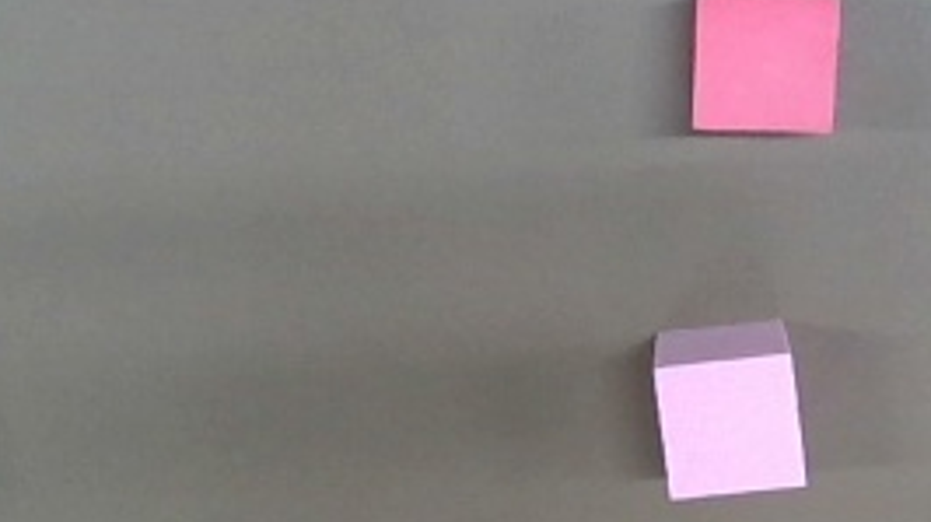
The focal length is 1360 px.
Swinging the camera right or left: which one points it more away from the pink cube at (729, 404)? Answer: left
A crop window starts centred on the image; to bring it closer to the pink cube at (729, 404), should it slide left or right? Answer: right
